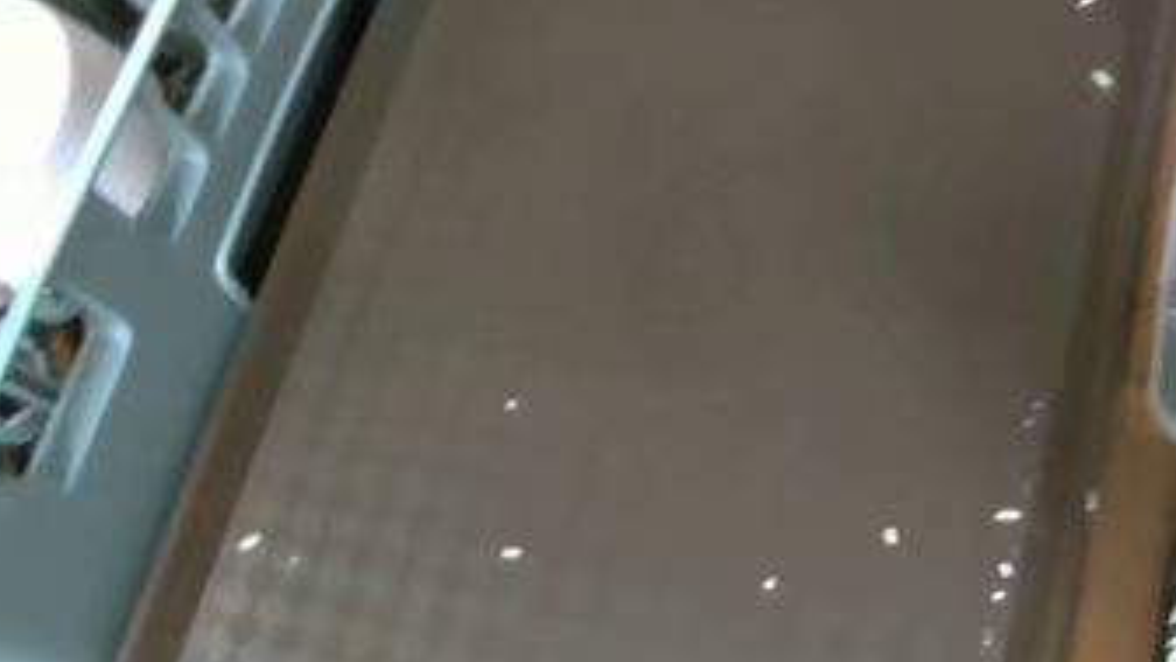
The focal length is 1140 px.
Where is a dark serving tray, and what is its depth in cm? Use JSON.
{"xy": [596, 649], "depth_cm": 37.0}
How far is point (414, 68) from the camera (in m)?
0.469
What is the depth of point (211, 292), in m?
0.418
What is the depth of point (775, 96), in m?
0.422
